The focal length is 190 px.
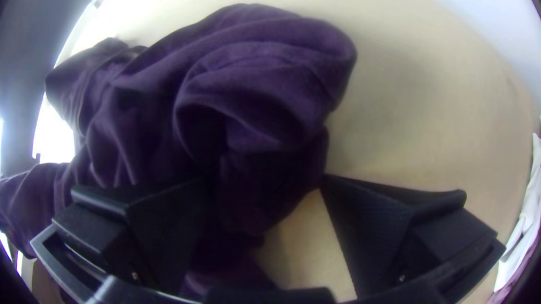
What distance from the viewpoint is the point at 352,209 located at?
74mm

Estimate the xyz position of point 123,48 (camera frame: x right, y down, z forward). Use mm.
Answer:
(-182, -99, 172)

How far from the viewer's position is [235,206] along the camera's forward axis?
0.095 m

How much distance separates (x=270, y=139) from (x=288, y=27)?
54 millimetres

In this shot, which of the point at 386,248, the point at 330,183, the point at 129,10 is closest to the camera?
the point at 386,248

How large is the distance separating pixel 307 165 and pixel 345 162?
0.034 metres

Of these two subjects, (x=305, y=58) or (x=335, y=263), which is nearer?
(x=305, y=58)

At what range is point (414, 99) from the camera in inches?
4.54

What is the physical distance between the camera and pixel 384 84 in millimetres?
122

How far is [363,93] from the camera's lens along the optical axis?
12.4 centimetres

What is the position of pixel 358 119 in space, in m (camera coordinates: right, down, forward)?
(0.059, -0.006, 0.121)

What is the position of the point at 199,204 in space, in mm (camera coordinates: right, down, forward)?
(-35, 36, 84)

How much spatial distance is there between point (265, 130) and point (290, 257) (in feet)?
0.310

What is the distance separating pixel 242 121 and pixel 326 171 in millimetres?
70

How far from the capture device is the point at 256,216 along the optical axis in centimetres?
9.7

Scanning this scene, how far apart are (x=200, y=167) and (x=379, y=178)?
0.109 m

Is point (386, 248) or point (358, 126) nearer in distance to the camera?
point (386, 248)

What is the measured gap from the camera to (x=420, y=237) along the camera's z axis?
3.4 cm

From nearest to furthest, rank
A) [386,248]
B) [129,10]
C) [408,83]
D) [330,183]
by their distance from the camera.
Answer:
[386,248], [330,183], [408,83], [129,10]

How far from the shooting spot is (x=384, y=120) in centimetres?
11.7

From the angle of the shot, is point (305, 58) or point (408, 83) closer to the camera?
point (305, 58)

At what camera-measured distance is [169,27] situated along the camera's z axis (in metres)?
0.175

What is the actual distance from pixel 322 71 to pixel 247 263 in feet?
0.401
